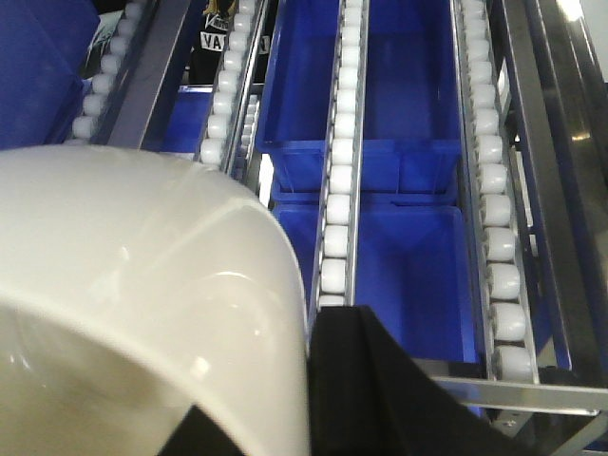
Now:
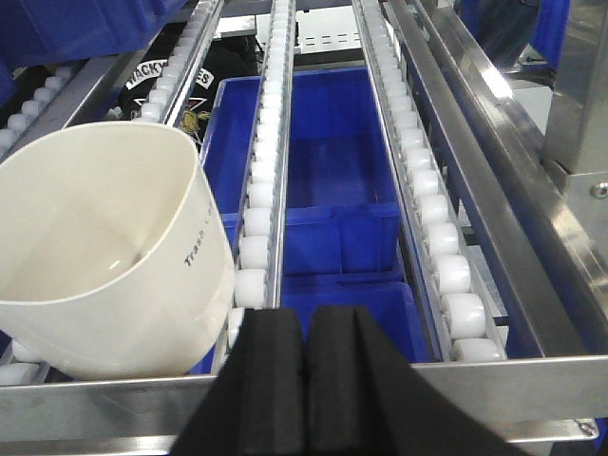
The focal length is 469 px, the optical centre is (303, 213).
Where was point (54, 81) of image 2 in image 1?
[134, 8]
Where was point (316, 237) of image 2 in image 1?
[378, 164]
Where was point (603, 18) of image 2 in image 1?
out of view
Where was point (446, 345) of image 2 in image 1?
[491, 346]
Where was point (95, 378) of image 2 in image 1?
hidden
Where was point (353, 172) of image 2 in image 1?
[418, 83]
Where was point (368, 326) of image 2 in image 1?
on the gripper
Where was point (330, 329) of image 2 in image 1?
on the gripper
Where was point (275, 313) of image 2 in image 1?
on the gripper
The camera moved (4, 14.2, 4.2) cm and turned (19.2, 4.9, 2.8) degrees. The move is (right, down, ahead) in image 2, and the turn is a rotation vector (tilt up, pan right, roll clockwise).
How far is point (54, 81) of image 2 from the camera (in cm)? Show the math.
In image 1: (134, 8)
Lens distortion: small
Without the rotation = (134, 8) rotated by (-19.2, -4.9, -2.8) degrees = (97, 182)
Shift in y = 182 − 81 = 101 px
Pixels from centre = 182 − 213 = -31 px
Depth = (focal length × move down − pixels from centre × move ahead) / shift = (469 × 14.2 − (-31) × 4.2) / 101 = (6659.8 − (-130.2)) / 101 = 6790 / 101 = 67.2 cm
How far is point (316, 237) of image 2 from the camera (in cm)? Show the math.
In image 1: (378, 164)
Lens distortion: small
Without the rotation = (378, 164) rotated by (-19.2, -4.9, -2.8) degrees = (339, 320)
Shift in y = 320 − 237 = 83 px
Pixels from centre = 320 − 213 = 107 px
Depth = (focal length × move down − pixels from centre × move ahead) / shift = (469 × 14.2 − 107 × 4.2) / 83 = (6659.8 − 449.4) / 83 = 6210.4 / 83 = 74.8 cm
